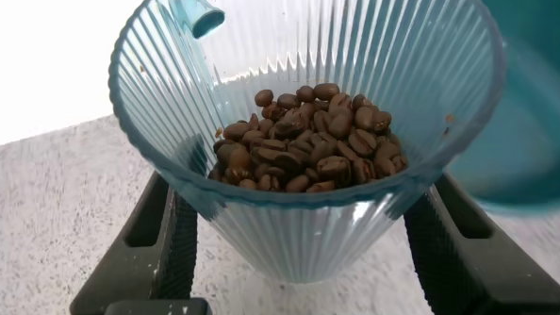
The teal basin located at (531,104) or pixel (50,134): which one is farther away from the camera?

pixel (50,134)

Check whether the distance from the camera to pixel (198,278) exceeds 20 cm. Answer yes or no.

yes

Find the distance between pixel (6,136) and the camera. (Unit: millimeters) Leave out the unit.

400

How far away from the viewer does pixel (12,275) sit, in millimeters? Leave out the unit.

316

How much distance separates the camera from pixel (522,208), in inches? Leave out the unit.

7.0

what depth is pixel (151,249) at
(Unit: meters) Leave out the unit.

0.076

